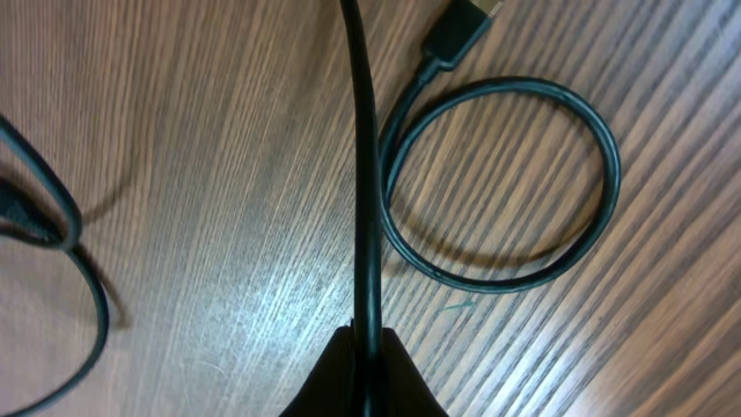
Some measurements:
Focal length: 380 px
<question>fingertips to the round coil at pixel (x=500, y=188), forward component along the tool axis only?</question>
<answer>6.7 cm</answer>
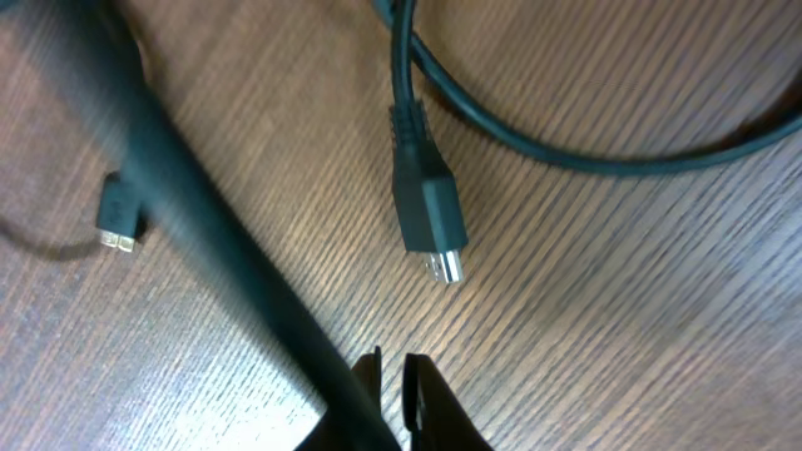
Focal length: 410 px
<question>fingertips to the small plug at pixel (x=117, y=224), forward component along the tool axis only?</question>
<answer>5.9 cm</answer>
